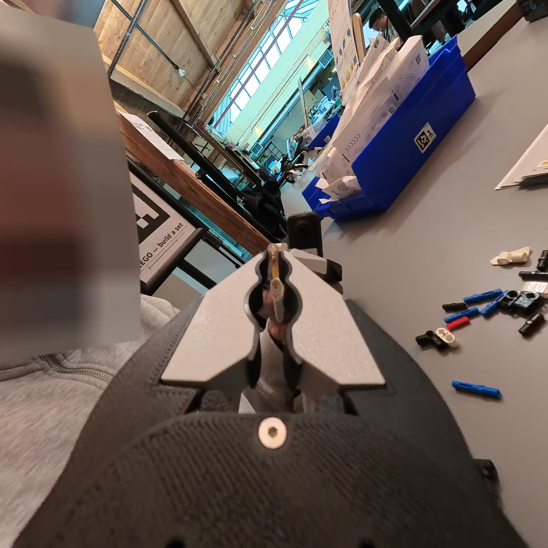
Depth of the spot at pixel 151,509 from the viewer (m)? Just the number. 0.04
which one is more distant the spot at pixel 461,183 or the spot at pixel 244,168 spot at pixel 244,168
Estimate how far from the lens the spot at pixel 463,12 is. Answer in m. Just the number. 2.27
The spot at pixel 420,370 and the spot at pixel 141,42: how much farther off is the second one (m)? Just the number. 3.23
